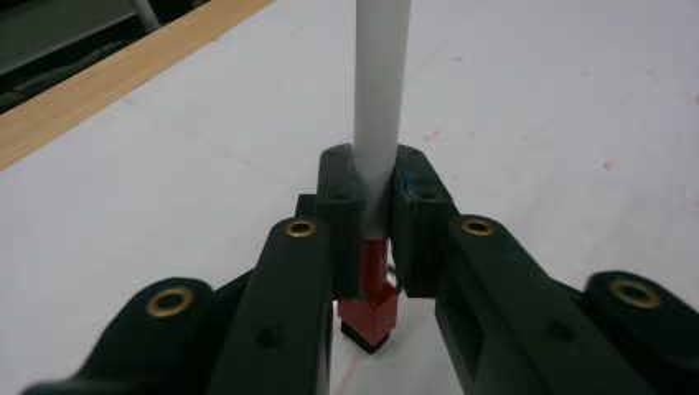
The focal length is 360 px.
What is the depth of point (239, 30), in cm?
27.1
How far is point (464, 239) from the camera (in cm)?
7.0
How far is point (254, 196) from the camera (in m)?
0.170
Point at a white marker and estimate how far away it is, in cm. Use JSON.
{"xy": [371, 122], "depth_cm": 8.3}
